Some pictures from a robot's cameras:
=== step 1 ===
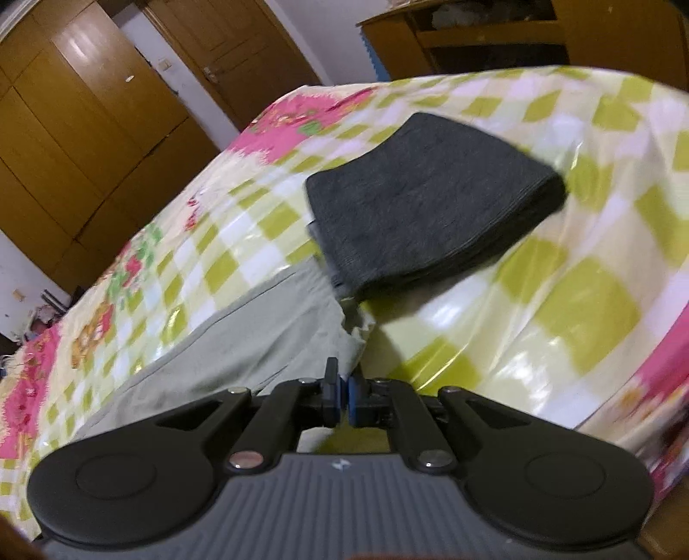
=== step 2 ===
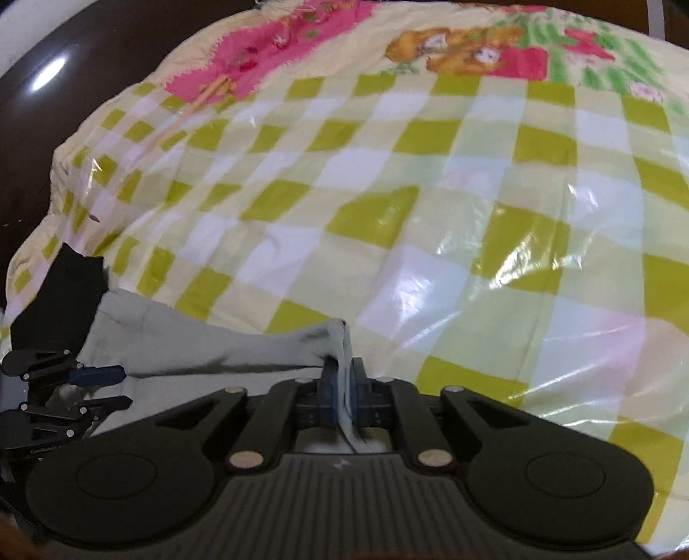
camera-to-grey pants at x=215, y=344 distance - 182 millimeters
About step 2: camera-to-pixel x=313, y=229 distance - 241 millimeters
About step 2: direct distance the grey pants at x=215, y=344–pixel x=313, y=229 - 113 millimeters
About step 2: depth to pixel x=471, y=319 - 160 millimeters
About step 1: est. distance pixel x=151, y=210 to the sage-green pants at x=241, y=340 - 2172 millimeters
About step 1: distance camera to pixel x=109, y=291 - 822 millimeters
